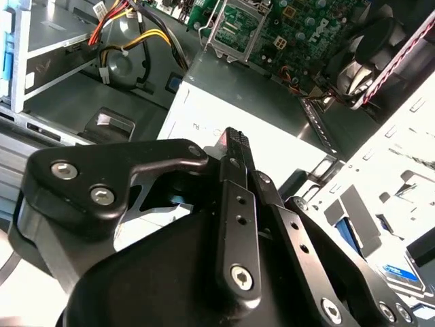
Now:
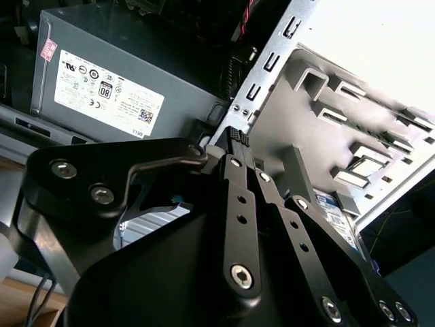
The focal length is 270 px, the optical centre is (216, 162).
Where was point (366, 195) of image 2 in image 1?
[411, 218]
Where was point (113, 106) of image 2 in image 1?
hidden
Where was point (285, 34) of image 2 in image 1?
[410, 110]
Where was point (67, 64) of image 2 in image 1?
[194, 123]
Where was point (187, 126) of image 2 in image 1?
[294, 176]
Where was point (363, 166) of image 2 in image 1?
[412, 193]
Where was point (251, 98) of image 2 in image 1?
[366, 159]
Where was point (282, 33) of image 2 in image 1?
[408, 109]
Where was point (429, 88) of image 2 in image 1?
out of view
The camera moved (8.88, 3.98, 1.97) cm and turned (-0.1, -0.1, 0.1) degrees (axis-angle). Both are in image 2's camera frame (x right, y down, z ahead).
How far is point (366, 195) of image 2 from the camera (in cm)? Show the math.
Match in image 1: (411, 218)
Lens distortion: small
Without the rotation = (411, 218) rotated by (0.1, 0.1, -0.1) degrees = (412, 217)
Parallax in x = 412 - 366 = 46 px
Pixels from centre = 412 - 216 = 196 px
Depth = (focal length · move right - pixels from centre · move ahead) / parallax = (270 · 8.88 - 196 · 1.97) / 46 = (2397.6 - 386.12) / 46 = 2011.48 / 46 = 43.7 cm
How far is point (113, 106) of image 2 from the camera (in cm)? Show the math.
Match in image 1: hidden, so can't triangulate
Depth by eye ≈ 20.6 cm
